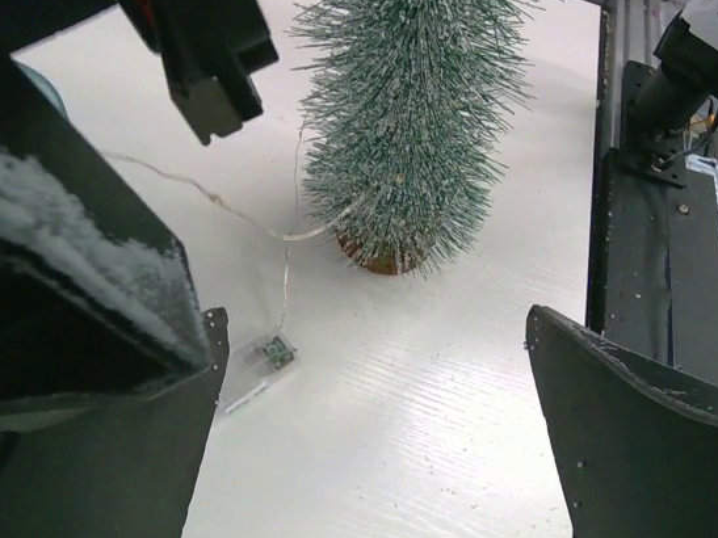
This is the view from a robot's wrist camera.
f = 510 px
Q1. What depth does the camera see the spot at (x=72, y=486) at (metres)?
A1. Approximately 0.078 m

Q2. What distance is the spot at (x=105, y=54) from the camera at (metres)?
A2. Approximately 0.505 m

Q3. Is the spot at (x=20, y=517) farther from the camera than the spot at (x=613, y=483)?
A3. No

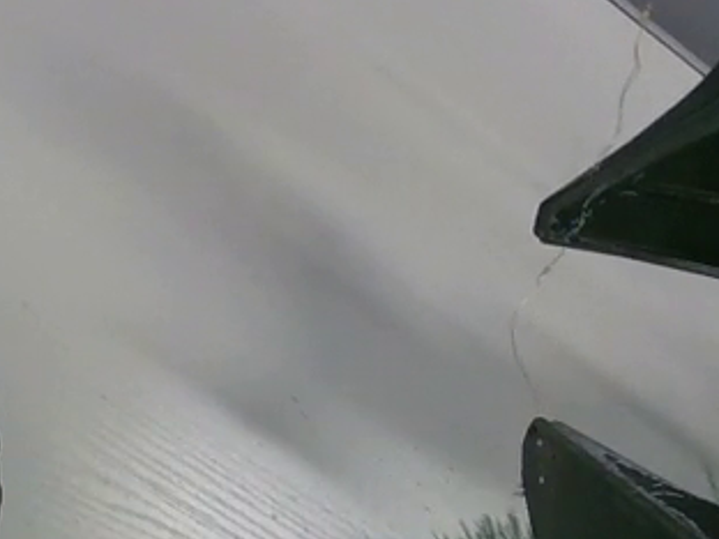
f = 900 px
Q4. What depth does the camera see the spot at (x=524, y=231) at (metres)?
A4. Approximately 0.545 m

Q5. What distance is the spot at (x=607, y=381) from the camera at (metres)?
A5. Approximately 0.528 m

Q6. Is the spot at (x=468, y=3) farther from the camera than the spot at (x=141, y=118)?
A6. Yes

